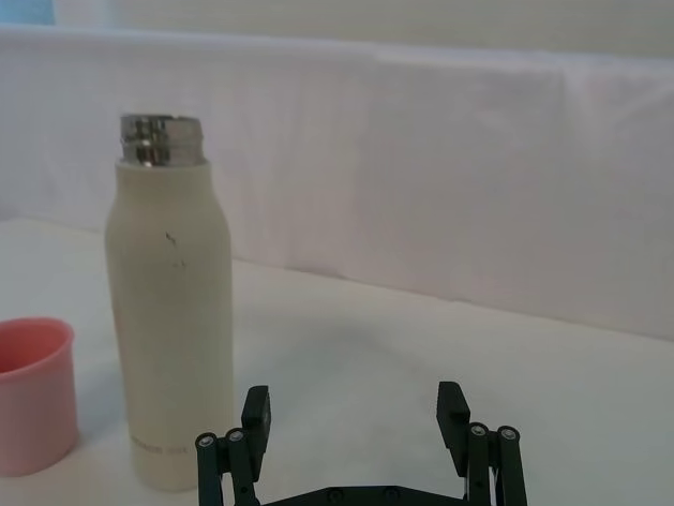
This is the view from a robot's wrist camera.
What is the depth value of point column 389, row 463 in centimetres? 29.4
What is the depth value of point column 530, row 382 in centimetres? 39.6
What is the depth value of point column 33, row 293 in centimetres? 49.0
